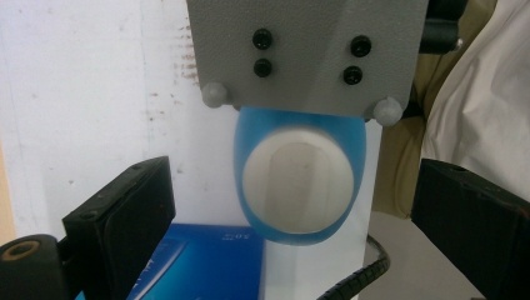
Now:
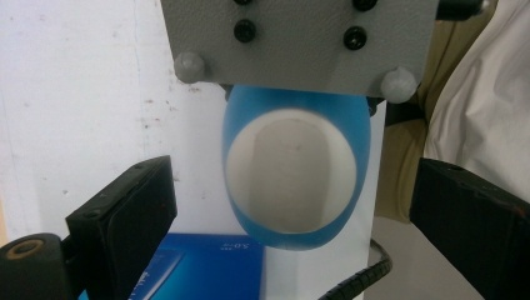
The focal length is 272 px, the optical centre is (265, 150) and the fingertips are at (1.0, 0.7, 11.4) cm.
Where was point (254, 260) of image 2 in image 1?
[254, 251]
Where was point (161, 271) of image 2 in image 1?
[165, 260]
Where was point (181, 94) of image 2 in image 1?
[186, 88]
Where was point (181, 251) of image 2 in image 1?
[184, 241]
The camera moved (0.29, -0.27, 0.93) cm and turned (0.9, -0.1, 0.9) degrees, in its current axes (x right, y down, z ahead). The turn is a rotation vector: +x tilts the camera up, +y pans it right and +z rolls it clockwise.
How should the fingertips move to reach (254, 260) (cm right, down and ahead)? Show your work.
Same point in image 1: (254, 251)
Lens distortion: small
With the camera's turn undone = (254, 251) rotated by (-0.9, 0.1, -0.9) degrees = (256, 256)
Shift in y = 256 - 260 = -4 px, too small to triangulate
Depth ≈ 30.9 cm
Right of the camera = (x - centre x) · depth / focal length = (254 - 265) · 30.9 / 272 = -1.2 cm
Down from the camera = (y - centre y) · depth / focal length = (260 - 150) · 30.9 / 272 = 12.5 cm
From the fingertips = (right, down, depth) - fingertips = (-1.2, 12.5, 30.9) - (1.0, 0.7, 11.4) = (-2.2, 11.8, 19.5) cm
Would the fingertips close on that exact spot? no
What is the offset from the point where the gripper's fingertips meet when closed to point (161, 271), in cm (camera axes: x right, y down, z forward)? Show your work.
Same point in image 1: (165, 260)
Lens distortion: small
With the camera's turn undone = (165, 260) rotated by (-0.9, 0.1, -0.9) degrees = (167, 266)
Shift in x = 167 - 161 = 6 px, too small to triangulate
Depth ≈ 28.7 cm
Right of the camera = (x - centre x) · depth / focal length = (161 - 265) · 28.7 / 272 = -11.0 cm
Down from the camera = (y - centre y) · depth / focal length = (271 - 150) · 28.7 / 272 = 12.8 cm
From the fingertips = (right, down, depth) - fingertips = (-11.0, 12.8, 28.7) - (1.0, 0.7, 11.4) = (-12.0, 12.1, 17.3) cm
Would the fingertips close on that exact spot? no
